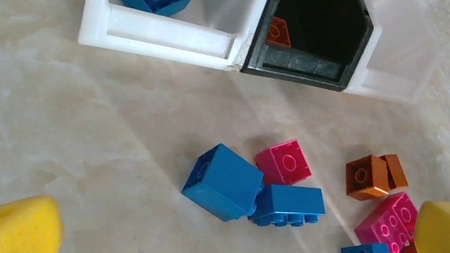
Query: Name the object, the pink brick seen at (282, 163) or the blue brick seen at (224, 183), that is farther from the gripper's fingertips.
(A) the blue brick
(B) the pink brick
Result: (B) the pink brick
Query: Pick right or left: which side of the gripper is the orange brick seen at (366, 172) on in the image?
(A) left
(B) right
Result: (B) right
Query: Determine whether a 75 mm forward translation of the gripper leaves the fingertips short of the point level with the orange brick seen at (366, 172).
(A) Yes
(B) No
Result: (A) Yes
